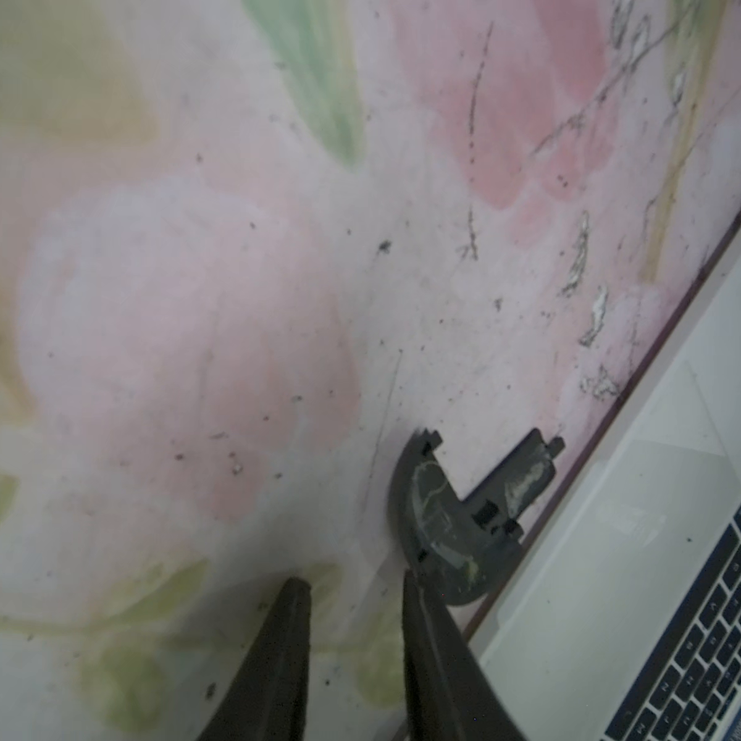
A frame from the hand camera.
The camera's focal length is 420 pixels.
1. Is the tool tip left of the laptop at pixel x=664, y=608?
yep
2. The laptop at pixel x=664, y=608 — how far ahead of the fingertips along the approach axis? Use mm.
42
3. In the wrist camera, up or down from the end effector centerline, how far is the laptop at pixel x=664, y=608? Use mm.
down: 64
